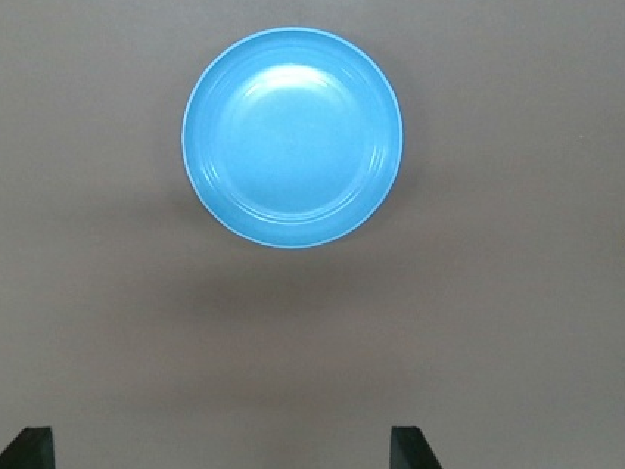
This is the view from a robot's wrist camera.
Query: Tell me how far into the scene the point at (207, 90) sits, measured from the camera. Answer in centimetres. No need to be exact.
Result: Roughly 50 cm
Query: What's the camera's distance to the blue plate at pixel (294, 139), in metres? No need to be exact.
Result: Roughly 0.53 m
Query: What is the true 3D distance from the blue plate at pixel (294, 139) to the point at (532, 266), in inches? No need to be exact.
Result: Roughly 11 in
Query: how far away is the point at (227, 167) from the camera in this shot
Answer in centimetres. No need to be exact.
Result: Roughly 53 cm
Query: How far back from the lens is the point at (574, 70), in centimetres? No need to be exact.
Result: Roughly 53 cm
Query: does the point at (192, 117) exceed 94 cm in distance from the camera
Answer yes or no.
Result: No
